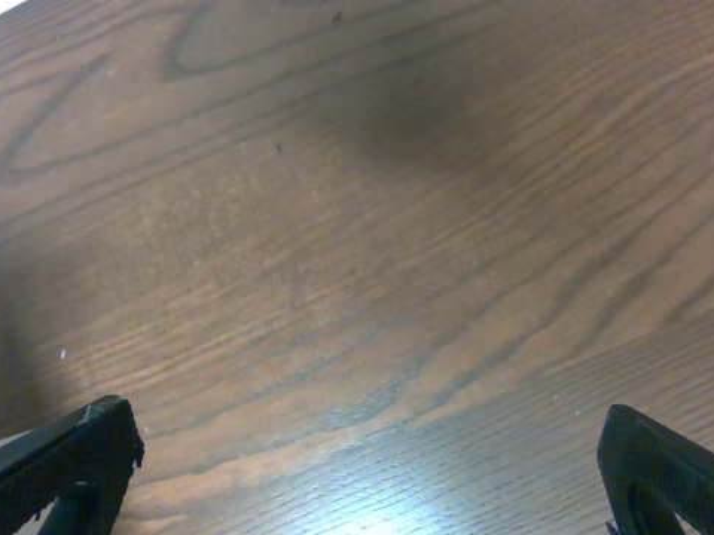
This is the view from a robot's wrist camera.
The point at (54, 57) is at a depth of thirty-two centimetres.
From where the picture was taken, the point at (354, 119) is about twenty-eight centimetres away.
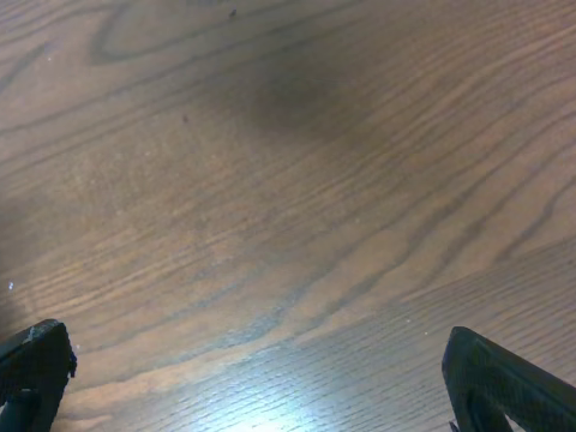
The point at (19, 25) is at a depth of thirty centimetres.
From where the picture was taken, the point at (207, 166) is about twenty-eight centimetres away.
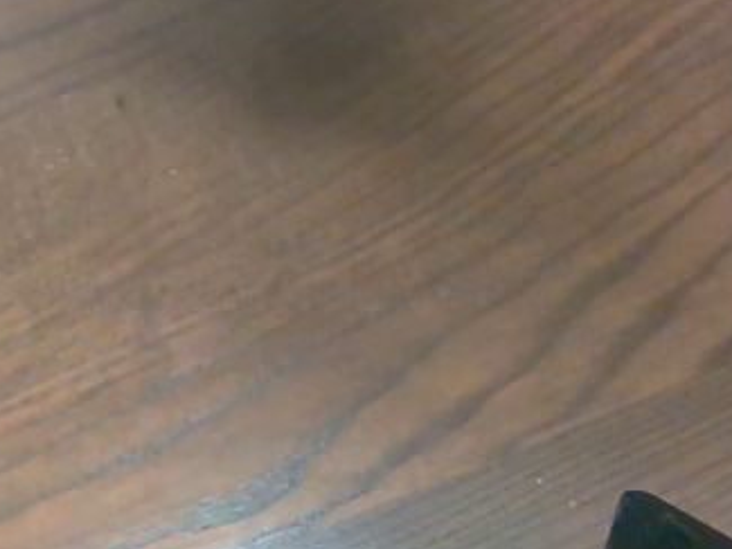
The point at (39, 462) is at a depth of twenty-six centimetres.
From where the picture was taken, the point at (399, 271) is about twenty-seven centimetres away.
